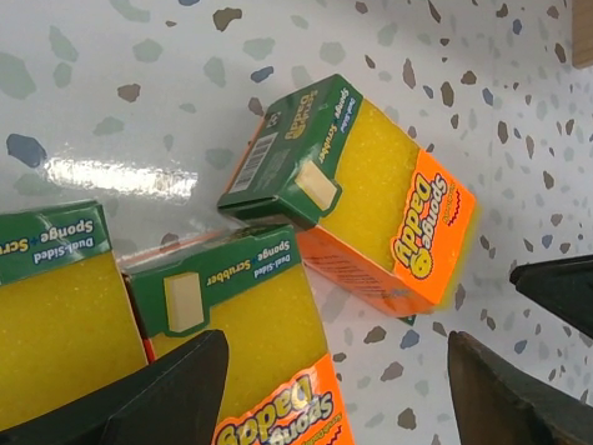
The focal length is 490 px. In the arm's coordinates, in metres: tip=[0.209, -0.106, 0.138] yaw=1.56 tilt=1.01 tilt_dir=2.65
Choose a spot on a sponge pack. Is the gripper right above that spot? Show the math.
Sponge pack: at (386, 219)
Going straight down, the gripper lands at: (249, 319)
Gap right in the picture ≈ 0.074 m
Gap up in the picture ≈ 0.045 m
Picture right, in the arm's axes = (cos(yaw), sin(yaw)) = (cos(1.56), sin(1.56)) = (0.011, 1.000)
Picture up, in the arm's axes = (-sin(yaw), cos(yaw)) = (-1.000, 0.011)
Move = gap right · picture right + gap up · picture up = 0.074 · (0.011, 1.000) + 0.045 · (-1.000, 0.011) = (-0.044, 0.074) m
New position = tip + move = (0.209, -0.106) + (-0.044, 0.074) = (0.165, -0.032) m
Distance to move = √((-0.044)² + 0.074²) = 0.086 m
Lined up (within 0.02 m)? 0.086 ≥ 0.02, so no
